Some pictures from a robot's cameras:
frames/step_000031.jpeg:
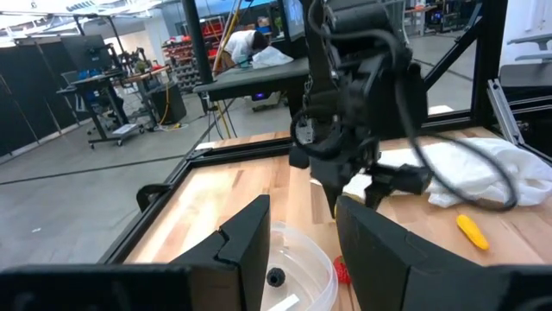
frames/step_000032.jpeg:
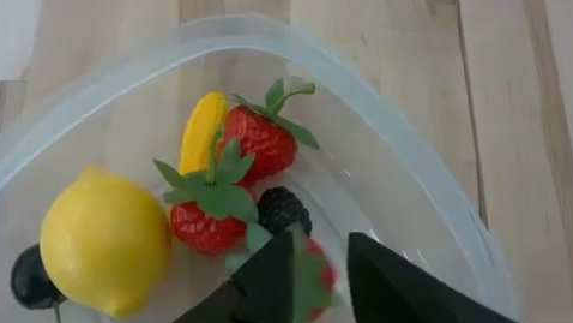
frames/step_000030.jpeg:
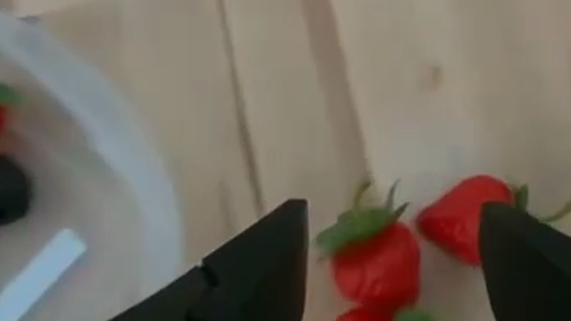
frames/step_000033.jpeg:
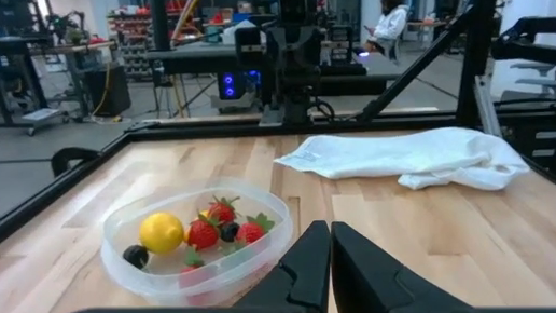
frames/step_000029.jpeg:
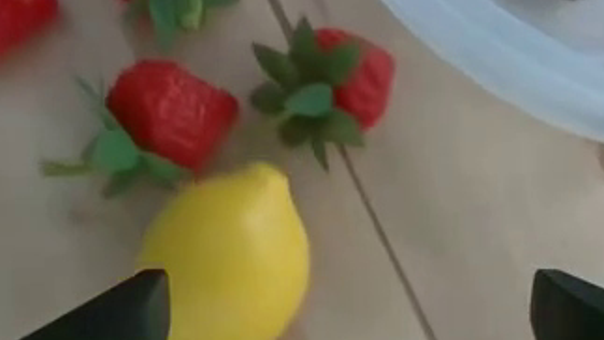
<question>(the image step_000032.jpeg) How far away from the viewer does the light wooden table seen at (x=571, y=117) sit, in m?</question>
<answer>0.184 meters</answer>
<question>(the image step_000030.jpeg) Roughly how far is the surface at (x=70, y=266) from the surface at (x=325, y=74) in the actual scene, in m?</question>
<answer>0.122 meters</answer>
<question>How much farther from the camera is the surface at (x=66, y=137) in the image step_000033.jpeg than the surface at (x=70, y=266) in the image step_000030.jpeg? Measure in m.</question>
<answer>2.803 meters</answer>
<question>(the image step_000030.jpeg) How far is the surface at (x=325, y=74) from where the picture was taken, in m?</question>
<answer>0.213 meters</answer>
